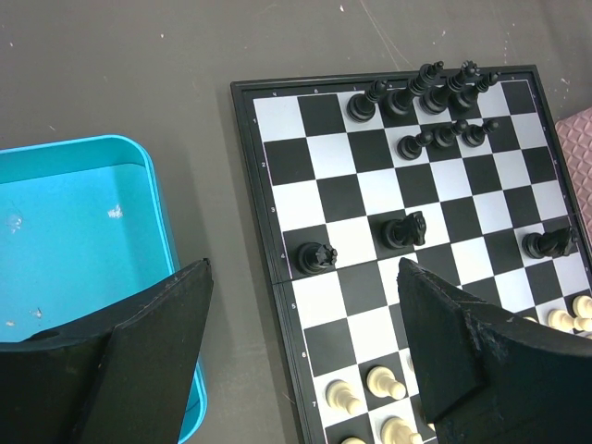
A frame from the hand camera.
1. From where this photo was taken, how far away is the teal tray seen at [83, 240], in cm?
25.0 cm
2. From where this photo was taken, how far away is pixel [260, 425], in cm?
26.3 cm
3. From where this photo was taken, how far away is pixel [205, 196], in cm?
28.0 cm
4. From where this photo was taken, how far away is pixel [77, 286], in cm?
24.5 cm
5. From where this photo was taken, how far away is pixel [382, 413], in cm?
26.8 cm
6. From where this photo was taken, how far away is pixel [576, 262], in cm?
34.2 cm
